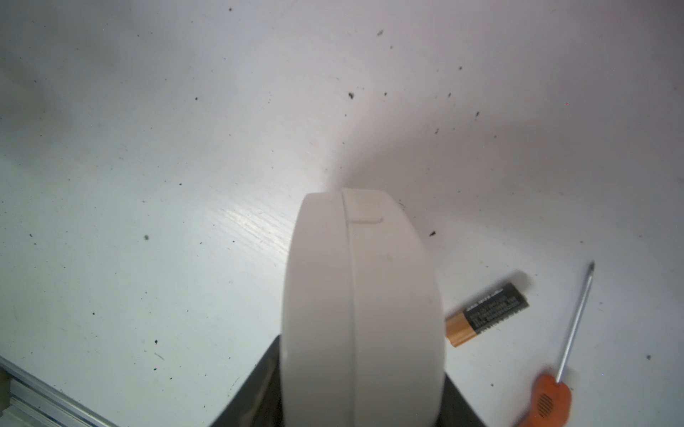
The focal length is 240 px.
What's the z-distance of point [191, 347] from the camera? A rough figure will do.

20 centimetres

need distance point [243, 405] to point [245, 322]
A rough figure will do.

13 centimetres

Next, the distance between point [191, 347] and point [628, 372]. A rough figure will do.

31 centimetres

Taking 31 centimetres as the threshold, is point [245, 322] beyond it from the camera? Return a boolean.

False

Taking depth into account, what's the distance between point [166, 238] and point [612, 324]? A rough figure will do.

29 centimetres

